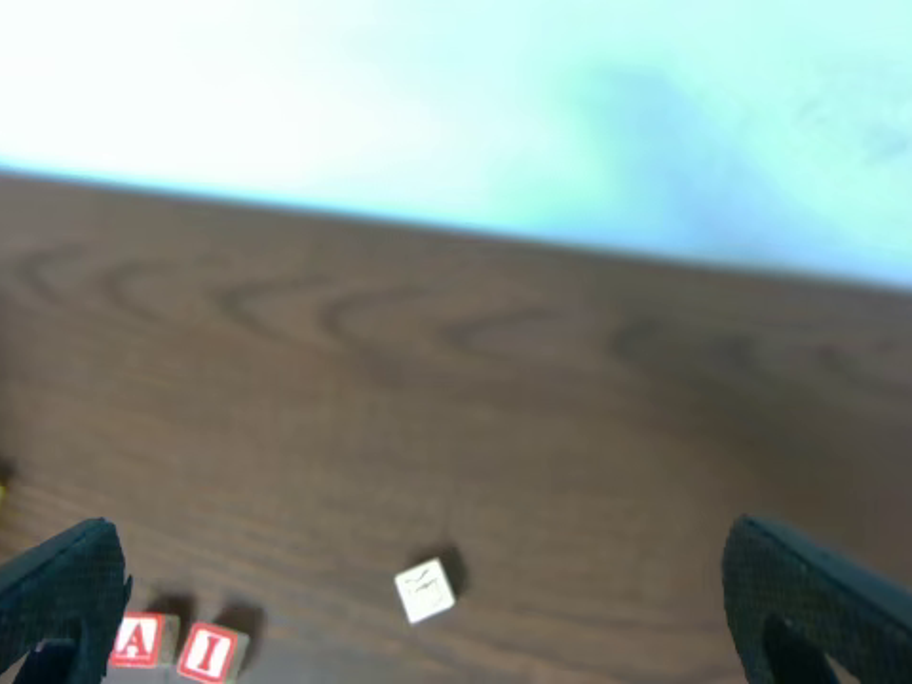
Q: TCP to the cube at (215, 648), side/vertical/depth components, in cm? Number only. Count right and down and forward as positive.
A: [-12.6, +26.6, +19.7]
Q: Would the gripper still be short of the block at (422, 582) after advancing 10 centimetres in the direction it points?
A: yep
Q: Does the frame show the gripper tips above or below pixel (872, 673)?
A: above
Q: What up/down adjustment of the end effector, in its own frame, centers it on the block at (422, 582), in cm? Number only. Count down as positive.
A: +23.8
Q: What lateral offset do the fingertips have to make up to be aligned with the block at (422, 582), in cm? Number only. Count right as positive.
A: +0.4
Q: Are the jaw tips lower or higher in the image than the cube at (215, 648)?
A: higher
